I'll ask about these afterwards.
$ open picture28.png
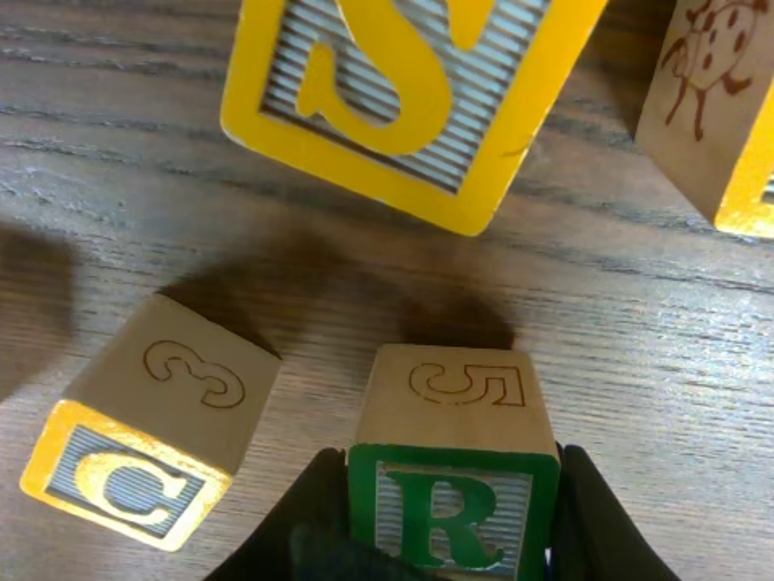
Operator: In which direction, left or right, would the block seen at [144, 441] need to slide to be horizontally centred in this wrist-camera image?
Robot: right
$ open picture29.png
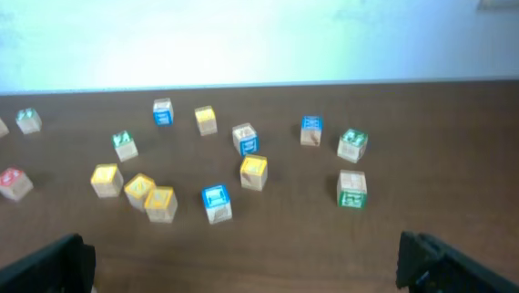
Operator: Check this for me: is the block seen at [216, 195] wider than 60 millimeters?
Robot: no
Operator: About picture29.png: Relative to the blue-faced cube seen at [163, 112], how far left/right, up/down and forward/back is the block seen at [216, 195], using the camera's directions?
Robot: 104 millimeters right, then 121 millimeters down, then 170 millimeters back
